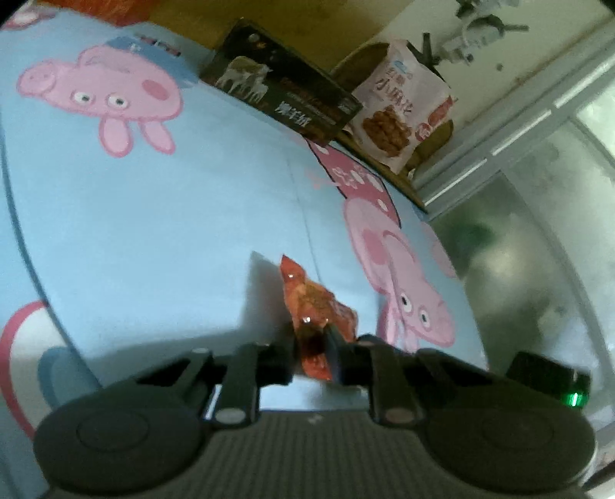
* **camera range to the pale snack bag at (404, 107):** 0.475 m.
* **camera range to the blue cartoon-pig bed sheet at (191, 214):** 0.153 m.
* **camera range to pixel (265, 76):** 0.269 m.
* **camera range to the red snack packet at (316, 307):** 0.154 m.
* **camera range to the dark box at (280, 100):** 0.300 m.
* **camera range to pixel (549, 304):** 0.459 m.
